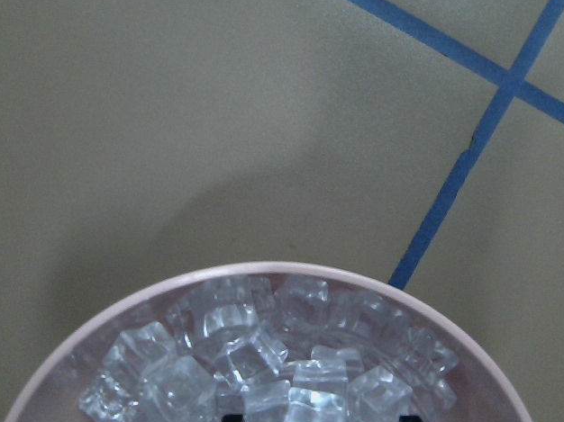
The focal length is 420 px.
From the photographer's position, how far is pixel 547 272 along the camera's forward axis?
0.24 m

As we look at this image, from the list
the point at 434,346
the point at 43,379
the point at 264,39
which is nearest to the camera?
the point at 43,379

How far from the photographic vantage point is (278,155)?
0.23m

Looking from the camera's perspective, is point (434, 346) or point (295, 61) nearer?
point (434, 346)

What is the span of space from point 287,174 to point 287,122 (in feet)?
0.09

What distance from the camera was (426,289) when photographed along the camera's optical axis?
238 mm

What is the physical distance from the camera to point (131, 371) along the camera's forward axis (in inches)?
7.03

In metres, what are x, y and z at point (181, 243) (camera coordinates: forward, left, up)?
(0.234, 0.056, -0.018)

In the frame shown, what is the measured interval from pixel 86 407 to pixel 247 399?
69 mm

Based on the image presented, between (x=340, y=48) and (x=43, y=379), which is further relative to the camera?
(x=340, y=48)

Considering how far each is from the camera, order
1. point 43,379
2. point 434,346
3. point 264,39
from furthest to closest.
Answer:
point 264,39 → point 434,346 → point 43,379

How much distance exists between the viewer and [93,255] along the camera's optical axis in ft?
0.77

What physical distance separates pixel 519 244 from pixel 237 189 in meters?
0.16

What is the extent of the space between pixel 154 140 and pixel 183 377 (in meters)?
0.12

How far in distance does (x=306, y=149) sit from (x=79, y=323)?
16.1 centimetres

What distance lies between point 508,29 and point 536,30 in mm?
16

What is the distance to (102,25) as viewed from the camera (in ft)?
0.74

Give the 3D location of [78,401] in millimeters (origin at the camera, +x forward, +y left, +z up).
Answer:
(176, 86, -81)

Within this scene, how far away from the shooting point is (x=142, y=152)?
0.23 m

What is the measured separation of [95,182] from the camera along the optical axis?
9.12 inches

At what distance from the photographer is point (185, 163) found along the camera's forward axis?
0.760 feet

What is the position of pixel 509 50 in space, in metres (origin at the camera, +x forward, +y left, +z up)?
(0.230, -0.127, 0.089)
